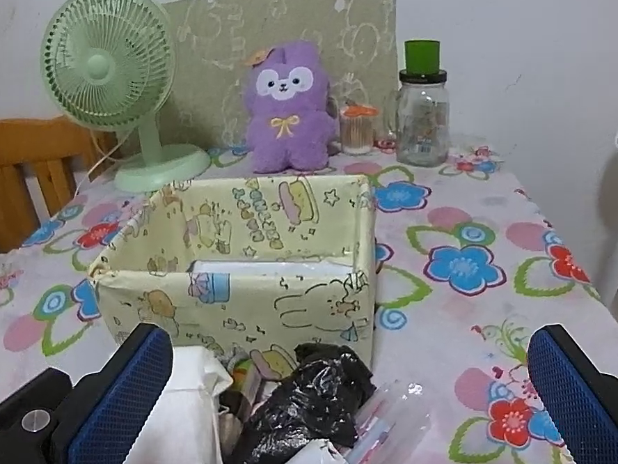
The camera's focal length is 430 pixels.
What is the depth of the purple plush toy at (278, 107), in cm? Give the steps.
Physical size: about 12.5 cm
Opposite edges: (248, 109), (325, 104)
Size in pixels = sqrt((325 - 248)^2 + (109 - 104)^2) = 77 px
Distance = focal length * physical size / size in pixels = 430 * 12.5 / 77 = 69.8 cm
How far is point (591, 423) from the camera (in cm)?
7.1
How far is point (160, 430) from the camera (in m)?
0.200
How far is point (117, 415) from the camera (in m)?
0.075
